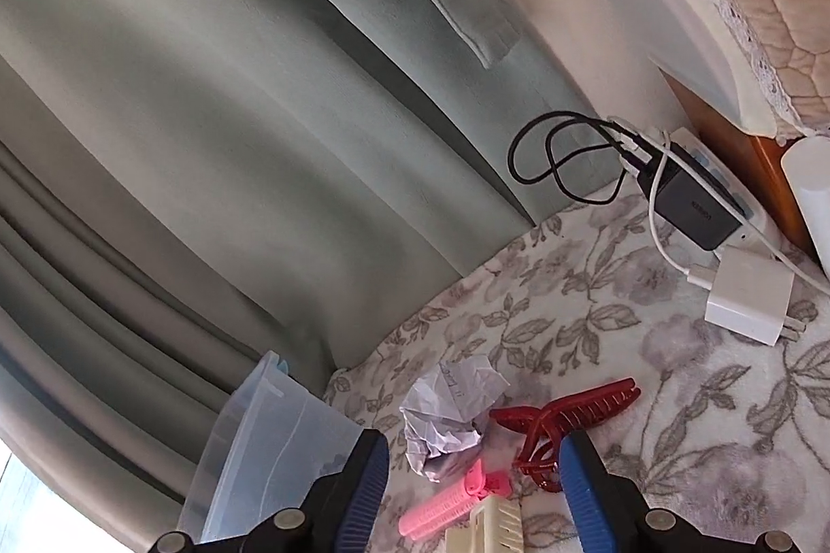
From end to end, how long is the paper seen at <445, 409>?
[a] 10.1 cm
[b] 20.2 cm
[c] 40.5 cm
a
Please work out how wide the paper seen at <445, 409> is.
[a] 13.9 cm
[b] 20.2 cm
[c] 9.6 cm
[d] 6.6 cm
d
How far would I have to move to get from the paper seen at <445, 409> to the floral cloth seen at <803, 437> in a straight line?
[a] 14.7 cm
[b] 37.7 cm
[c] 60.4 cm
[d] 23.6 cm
d
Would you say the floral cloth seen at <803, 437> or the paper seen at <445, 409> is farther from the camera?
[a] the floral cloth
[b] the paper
b
